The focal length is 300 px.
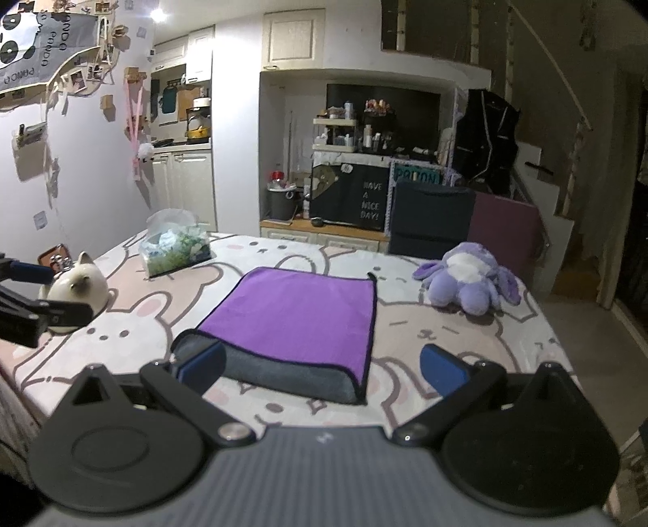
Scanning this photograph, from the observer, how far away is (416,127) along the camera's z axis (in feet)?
7.24

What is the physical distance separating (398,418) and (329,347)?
16.4cm

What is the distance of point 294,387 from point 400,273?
0.42 m

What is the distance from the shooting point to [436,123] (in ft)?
7.06

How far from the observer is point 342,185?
7.430ft

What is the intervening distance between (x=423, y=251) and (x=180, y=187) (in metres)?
2.24

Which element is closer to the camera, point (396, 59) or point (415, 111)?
point (396, 59)

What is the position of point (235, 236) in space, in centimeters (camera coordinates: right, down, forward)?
(-26.6, -11.6, 87.8)

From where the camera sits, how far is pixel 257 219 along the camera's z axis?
8.094ft

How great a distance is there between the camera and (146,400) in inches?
3.07

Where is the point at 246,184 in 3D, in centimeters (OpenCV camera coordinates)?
(-63.9, -74.1, 233.9)

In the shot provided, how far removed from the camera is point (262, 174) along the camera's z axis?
233.7 centimetres

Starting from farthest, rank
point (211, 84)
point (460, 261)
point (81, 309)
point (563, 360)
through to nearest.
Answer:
point (211, 84) > point (460, 261) > point (563, 360) > point (81, 309)

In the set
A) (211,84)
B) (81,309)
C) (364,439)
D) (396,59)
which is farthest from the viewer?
(211,84)

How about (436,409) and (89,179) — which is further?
(89,179)

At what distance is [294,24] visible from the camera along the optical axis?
161.2 cm

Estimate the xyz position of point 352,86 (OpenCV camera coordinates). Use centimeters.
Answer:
(23.4, -157.8, 215.9)

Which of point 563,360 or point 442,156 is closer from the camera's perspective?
point 563,360

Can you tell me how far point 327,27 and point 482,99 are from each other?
1187 mm

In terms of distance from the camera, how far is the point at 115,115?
89.7 centimetres

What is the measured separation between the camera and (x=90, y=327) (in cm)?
45.9

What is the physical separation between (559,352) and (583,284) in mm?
2435

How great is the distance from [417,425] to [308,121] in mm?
2748
